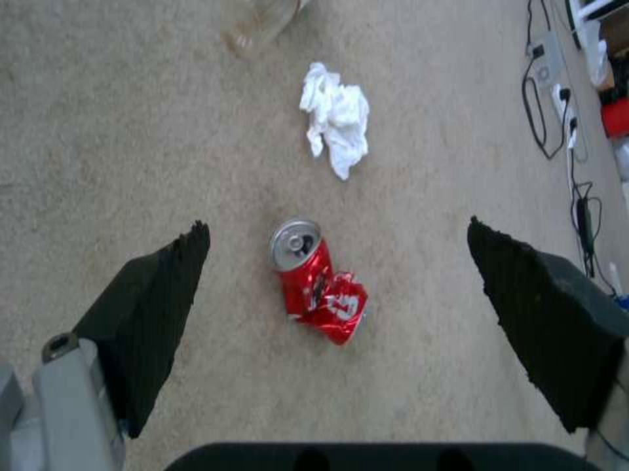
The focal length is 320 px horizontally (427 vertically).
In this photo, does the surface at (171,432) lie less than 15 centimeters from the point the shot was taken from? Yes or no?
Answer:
no
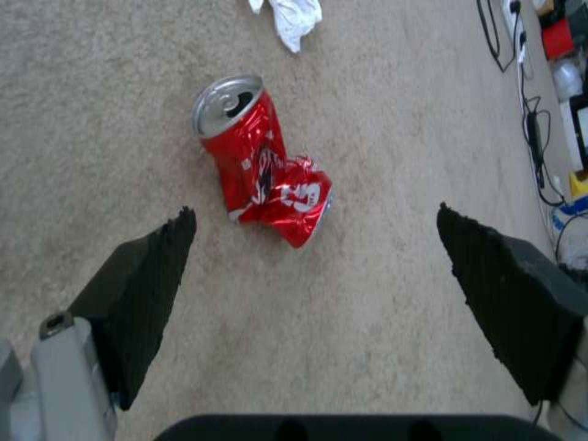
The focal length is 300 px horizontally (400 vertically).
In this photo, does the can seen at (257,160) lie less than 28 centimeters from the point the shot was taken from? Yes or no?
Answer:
yes
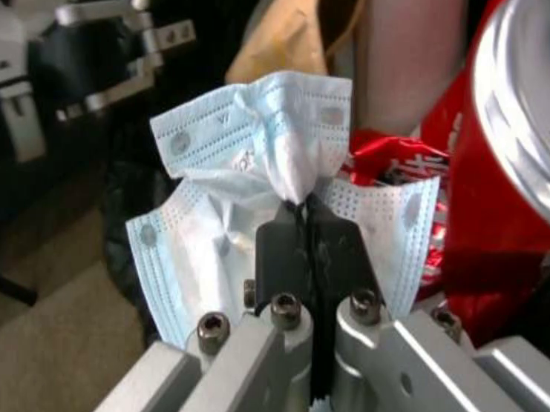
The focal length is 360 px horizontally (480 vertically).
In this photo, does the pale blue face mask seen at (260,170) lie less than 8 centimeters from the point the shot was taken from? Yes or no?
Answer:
no
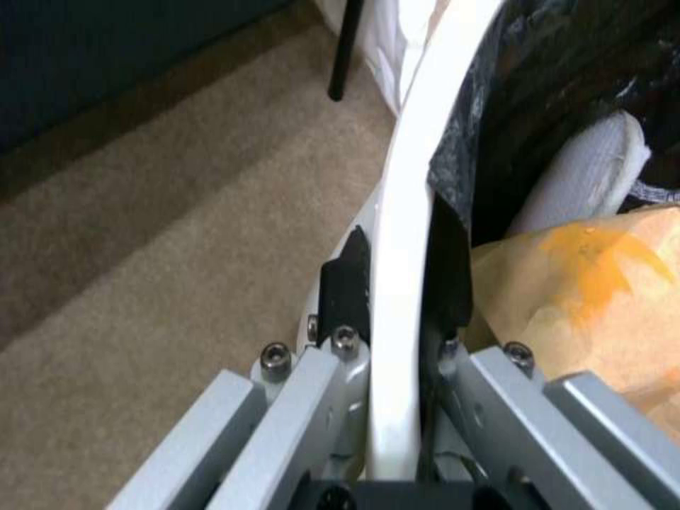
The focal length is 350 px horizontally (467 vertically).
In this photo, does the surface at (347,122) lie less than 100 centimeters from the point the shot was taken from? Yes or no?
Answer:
yes
